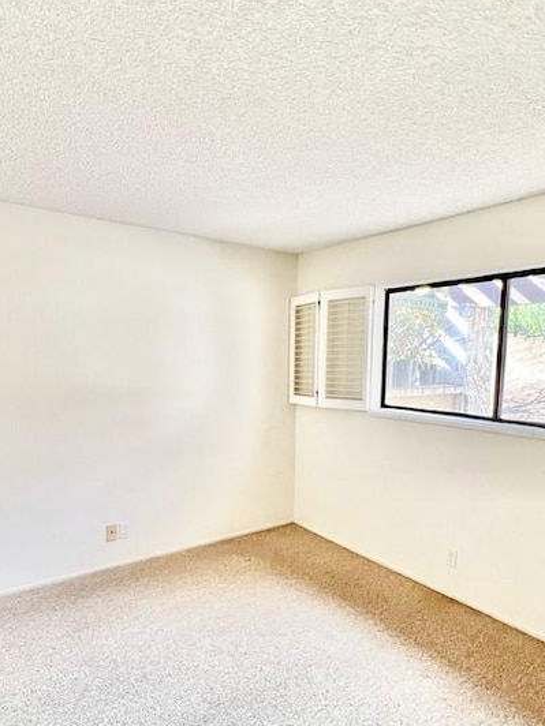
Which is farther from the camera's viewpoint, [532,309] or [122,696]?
[532,309]

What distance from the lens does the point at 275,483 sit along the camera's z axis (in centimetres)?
409

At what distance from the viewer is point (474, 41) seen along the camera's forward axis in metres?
1.43

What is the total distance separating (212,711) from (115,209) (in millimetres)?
2667

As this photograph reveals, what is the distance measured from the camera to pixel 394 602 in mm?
2814

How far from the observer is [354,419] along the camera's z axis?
3623 mm

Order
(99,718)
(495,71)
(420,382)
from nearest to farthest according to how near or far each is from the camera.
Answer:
1. (495,71)
2. (99,718)
3. (420,382)

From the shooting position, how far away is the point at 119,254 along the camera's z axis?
10.8ft

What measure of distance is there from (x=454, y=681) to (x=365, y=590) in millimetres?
927

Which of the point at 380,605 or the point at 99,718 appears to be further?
the point at 380,605

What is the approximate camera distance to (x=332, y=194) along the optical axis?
2.68 m

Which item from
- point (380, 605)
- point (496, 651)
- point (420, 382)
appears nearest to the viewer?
point (496, 651)

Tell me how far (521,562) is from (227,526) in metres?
2.15

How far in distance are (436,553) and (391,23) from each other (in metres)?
2.73

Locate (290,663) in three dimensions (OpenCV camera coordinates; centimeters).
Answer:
(9, 145, 222)

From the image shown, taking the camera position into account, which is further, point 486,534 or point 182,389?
point 182,389

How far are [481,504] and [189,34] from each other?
8.44 ft

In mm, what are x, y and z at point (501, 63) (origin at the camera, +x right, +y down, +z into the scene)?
(669, -859, 1518)

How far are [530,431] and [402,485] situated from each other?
3.19 feet

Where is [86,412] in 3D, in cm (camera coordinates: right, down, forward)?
(-119, 34, 317)

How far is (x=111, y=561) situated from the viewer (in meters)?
3.23

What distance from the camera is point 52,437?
10.0 feet

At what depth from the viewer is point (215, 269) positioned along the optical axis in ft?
12.2
